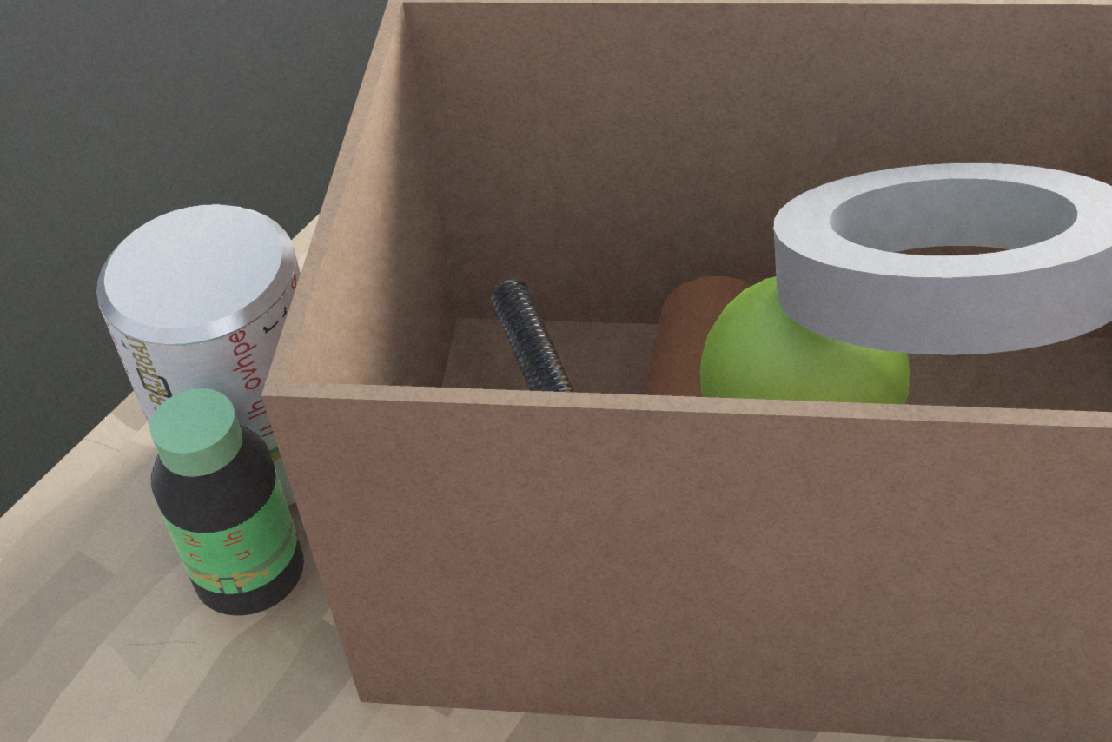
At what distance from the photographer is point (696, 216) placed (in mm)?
627

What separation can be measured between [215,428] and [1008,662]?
0.279 metres

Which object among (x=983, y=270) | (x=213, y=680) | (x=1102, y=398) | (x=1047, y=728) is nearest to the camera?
(x=983, y=270)

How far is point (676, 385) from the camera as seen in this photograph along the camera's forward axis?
571 millimetres

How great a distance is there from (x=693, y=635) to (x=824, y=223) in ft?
0.462

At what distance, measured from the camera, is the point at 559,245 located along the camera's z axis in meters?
0.647

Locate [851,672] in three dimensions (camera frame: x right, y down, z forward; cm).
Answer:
(9.8, 10.0, 50.9)

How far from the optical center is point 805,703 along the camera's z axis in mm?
527

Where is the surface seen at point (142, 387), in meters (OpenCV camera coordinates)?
(-0.155, 0.006, 0.572)

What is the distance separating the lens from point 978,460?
42.2cm

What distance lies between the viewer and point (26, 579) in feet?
2.002

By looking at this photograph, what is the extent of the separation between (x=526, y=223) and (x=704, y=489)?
8.84 inches

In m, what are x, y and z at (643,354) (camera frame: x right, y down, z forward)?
(0.038, -0.007, 0.664)

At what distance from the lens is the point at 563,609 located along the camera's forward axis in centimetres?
50.0

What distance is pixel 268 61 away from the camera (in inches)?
45.69

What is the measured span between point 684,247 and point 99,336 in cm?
60.8

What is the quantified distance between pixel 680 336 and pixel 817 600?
0.145 meters

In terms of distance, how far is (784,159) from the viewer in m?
0.599

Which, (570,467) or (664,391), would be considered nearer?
(570,467)

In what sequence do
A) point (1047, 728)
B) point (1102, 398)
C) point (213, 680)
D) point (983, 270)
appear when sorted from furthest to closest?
point (1102, 398) → point (213, 680) → point (1047, 728) → point (983, 270)

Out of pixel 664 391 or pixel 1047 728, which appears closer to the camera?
pixel 1047 728

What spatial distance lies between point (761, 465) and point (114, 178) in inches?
29.38
